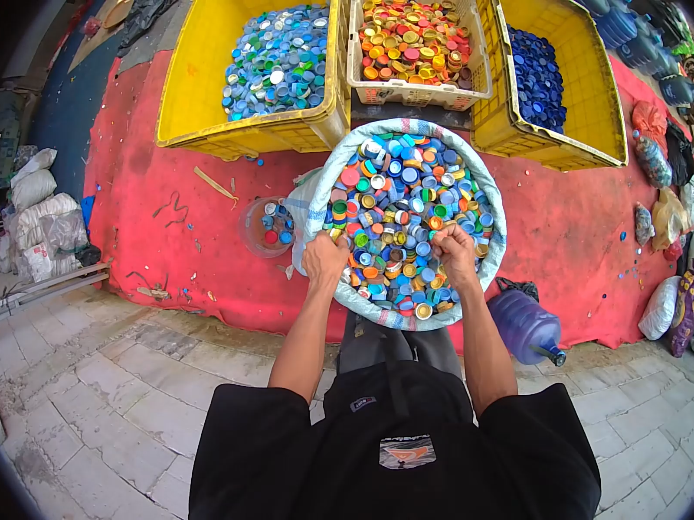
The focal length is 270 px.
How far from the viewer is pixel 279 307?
1350mm

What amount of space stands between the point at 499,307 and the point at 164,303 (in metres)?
1.907

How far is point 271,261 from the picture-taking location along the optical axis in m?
1.313

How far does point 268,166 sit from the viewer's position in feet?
3.975

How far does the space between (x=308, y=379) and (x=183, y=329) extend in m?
1.141

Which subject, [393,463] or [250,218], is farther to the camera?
[250,218]

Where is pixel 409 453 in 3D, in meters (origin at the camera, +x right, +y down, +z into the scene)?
(0.070, 0.230, 0.249)

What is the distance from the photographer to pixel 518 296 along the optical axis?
3.573ft

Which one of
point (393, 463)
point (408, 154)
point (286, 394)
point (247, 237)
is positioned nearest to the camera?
point (393, 463)

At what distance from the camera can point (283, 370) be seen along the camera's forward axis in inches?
14.94

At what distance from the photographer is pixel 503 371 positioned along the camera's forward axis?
34.2 cm

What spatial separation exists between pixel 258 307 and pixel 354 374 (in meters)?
0.931

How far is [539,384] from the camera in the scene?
32.81 inches

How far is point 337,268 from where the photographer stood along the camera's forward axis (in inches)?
18.82

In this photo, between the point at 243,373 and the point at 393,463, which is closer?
the point at 393,463

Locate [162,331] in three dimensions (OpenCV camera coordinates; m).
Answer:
(-0.972, 0.367, 1.109)

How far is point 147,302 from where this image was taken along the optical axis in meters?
1.381

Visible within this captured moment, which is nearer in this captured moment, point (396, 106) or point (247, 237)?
point (396, 106)

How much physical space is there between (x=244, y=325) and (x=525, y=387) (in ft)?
4.558

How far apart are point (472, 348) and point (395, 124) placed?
46.4cm

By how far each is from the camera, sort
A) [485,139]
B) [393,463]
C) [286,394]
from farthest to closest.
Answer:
1. [485,139]
2. [286,394]
3. [393,463]

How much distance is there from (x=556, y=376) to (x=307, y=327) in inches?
48.08

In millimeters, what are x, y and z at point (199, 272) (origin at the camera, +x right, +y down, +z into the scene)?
(-842, 67, 1350)
